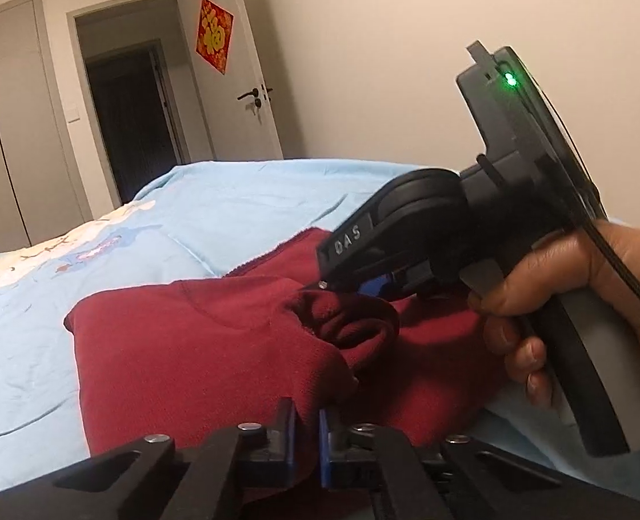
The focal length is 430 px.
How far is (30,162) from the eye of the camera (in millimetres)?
2385

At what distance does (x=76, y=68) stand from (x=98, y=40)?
1.16 m

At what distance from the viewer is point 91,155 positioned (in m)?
2.62

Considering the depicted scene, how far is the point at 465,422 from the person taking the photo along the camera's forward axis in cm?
19.6

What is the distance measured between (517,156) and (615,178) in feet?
4.64

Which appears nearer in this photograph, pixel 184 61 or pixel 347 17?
pixel 347 17

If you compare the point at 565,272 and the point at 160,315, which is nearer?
the point at 565,272

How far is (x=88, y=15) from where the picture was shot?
2.44 m

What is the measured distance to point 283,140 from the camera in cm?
301.8

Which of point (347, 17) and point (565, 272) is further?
point (347, 17)

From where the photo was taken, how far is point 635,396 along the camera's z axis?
135mm

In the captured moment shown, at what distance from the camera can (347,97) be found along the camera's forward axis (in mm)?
2270

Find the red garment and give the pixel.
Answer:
[200,347]

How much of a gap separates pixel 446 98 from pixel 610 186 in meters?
0.79

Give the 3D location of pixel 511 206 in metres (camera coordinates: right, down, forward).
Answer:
(0.078, -0.023, 0.162)

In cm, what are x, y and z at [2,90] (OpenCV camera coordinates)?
(-216.6, -125.4, 218.1)

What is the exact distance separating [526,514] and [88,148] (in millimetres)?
3136

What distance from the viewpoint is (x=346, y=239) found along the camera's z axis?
0.638 ft
